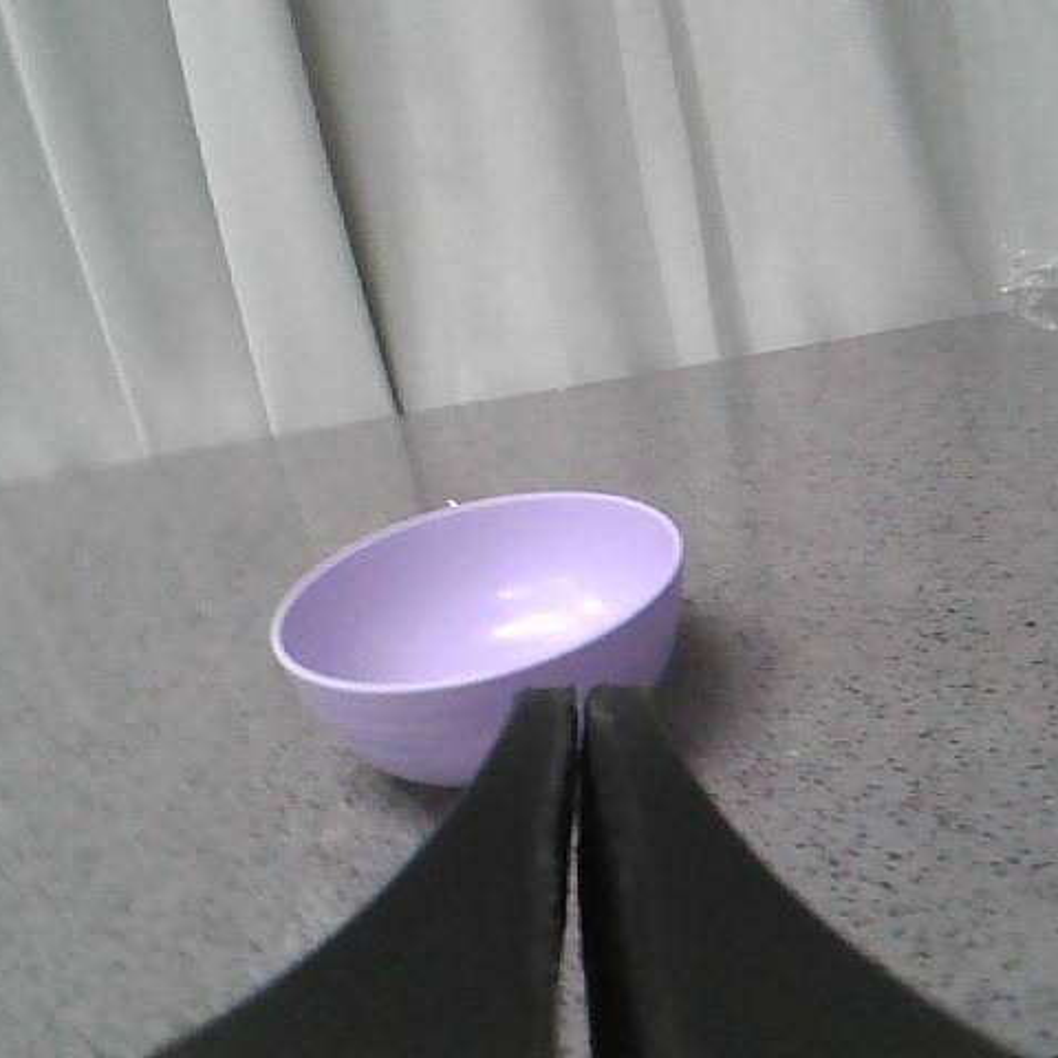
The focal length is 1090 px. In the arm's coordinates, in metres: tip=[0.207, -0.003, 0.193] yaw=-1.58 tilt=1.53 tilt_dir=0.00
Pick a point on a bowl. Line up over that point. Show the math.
Bowl: at (411, 638)
Going straight down, the gripper lands: below the image
Gap right in the image ≈ -0.076 m
Gap up in the image ≈ 0.238 m
Image right, in the arm's axes = (cos(yaw), sin(yaw)) = (cos(-1.58), sin(-1.58)) = (-0.009, -1.000)
Image up, in the arm's axes = (-sin(yaw), cos(yaw)) = (1.000, -0.009)
Move = gap right × image right + gap up × image up = -0.076 × (-0.009, -1.000) + 0.238 × (1.000, -0.009) = (0.239, 0.074) m
New position = tip + move = (0.207, -0.003) + (0.239, 0.074) = (0.446, 0.071) m
Length of the move = √(0.239² + 0.074²) = 0.250 m
Lined up before moving (within 0.02 m)? 0.250 ≥ 0.02, so no
